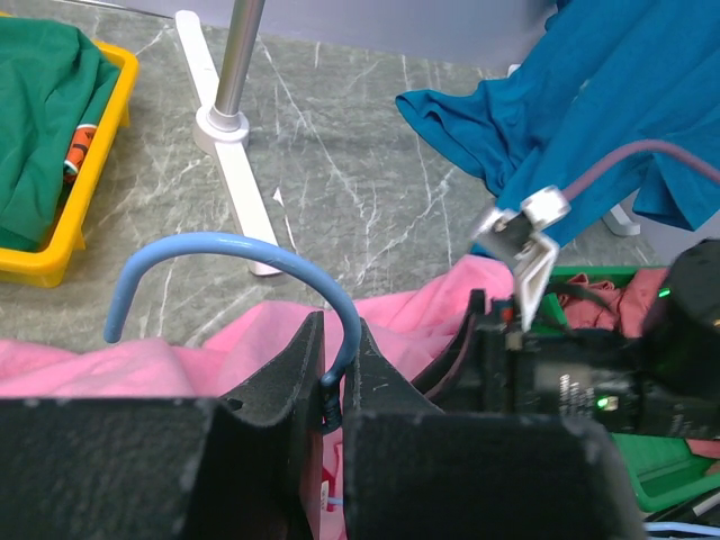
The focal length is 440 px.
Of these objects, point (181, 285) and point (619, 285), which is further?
point (619, 285)

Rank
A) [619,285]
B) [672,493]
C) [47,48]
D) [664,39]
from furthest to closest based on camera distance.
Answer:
[619,285] → [664,39] → [672,493] → [47,48]

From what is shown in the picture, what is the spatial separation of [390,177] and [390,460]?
0.546m

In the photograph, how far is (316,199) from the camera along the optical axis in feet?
1.627

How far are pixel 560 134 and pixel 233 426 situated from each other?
0.628 meters

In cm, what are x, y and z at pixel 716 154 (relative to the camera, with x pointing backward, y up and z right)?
(-39.5, 10.7, 32.4)

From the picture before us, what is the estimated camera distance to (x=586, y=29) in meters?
0.584

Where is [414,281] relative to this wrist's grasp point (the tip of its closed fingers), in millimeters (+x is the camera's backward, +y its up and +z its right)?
(-340, 8, 68)

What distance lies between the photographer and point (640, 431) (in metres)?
0.238

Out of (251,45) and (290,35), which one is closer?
(251,45)

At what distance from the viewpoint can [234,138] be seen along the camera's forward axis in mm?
462

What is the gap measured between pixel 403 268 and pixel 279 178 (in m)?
0.171

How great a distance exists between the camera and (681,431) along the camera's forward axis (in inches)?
9.18

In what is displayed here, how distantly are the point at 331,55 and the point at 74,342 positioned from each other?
514 mm

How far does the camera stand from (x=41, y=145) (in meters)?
0.343

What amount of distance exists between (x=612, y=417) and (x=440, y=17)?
0.652 meters

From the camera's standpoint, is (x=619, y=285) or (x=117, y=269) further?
(x=619, y=285)

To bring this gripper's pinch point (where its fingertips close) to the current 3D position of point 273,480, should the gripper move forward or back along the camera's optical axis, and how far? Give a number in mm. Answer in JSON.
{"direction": "back", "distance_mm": 95}

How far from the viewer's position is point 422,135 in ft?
2.046

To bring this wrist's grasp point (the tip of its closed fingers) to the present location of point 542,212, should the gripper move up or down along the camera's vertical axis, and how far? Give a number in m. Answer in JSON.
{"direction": "up", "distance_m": 0.051}

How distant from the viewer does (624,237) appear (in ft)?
2.262

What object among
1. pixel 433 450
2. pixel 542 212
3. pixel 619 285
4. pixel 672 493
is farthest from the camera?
pixel 619 285

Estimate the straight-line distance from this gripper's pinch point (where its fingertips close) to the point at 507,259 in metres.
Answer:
0.141

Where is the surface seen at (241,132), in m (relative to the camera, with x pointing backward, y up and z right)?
(-0.468, 0.150, -0.125)

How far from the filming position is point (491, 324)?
0.771 feet

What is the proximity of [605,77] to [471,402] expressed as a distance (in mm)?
487

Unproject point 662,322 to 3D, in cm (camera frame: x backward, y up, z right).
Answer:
(-20.7, -2.3, 14.4)
